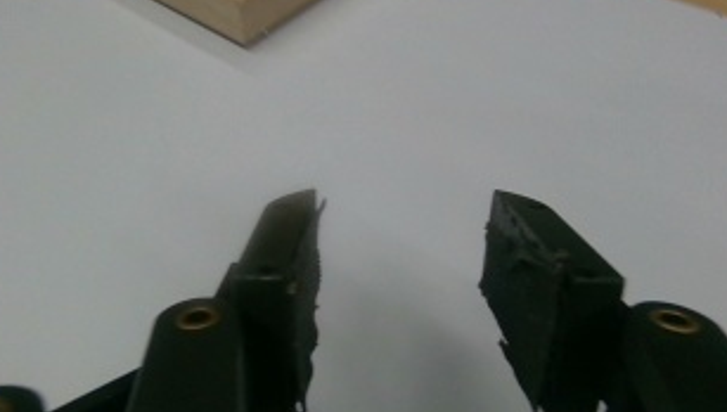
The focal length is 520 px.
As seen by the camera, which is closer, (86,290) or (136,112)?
(86,290)

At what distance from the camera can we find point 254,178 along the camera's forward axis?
0.210 meters

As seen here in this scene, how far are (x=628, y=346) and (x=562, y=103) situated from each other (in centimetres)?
20.4

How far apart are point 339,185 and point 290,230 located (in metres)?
0.124

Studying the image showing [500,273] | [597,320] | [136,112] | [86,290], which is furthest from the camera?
[136,112]

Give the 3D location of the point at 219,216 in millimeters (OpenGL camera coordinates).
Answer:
(-56, -4, -198)

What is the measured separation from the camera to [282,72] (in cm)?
25.3

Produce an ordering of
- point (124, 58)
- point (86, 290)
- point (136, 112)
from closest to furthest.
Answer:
1. point (86, 290)
2. point (136, 112)
3. point (124, 58)

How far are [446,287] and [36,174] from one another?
17.0 cm

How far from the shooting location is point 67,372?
0.158 meters

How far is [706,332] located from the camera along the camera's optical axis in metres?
0.067

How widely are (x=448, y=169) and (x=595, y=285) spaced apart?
0.488ft

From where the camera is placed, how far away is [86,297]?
0.570 feet

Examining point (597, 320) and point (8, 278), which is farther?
point (8, 278)

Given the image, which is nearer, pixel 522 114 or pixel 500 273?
pixel 500 273

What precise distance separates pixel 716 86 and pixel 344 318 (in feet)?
0.753

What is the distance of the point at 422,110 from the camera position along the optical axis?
241 mm

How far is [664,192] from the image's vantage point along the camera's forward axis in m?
0.217

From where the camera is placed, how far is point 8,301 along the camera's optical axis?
0.171 metres

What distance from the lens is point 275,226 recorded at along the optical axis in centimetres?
8.9

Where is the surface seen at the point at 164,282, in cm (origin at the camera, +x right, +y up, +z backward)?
(-7.0, -2.7, -17.9)

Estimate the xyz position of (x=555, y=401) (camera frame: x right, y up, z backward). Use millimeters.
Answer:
(29, -30, -78)

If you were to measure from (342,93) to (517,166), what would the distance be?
0.287 ft
